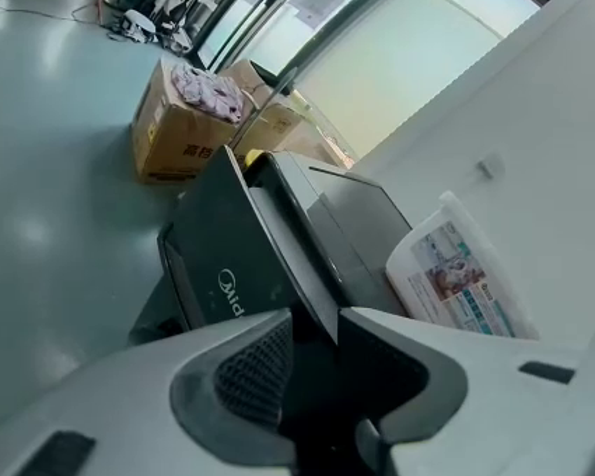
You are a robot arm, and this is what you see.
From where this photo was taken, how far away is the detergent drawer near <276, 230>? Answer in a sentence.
The detergent drawer near <276, 230> sits about 13.9 cm away.

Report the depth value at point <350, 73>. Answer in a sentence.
It's 109.1 cm away.

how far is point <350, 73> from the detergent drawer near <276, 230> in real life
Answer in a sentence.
I'd say 146.2 cm.

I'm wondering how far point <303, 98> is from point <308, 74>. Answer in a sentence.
It's about 18.9 cm.

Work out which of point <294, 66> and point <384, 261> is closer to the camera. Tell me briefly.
Going with point <384, 261>.

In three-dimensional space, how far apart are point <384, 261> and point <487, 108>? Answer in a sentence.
That's roughly 91.9 cm.

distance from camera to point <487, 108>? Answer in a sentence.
I'd say 55.8 cm.

